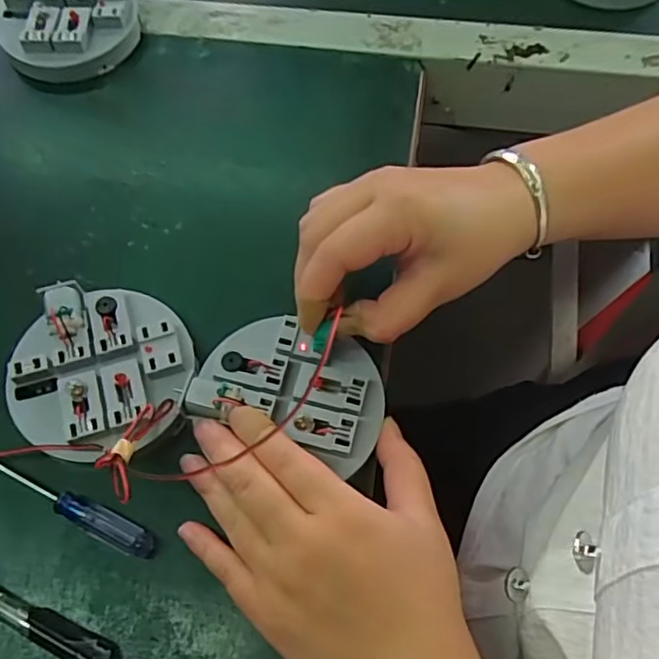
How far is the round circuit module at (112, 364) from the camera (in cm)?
34.0
